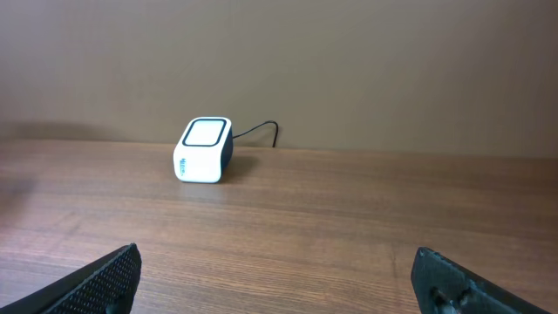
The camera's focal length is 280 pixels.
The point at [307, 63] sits 0.56 metres from the camera.
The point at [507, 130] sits 0.54 metres from the camera.
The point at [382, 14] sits 0.50 metres from the camera.
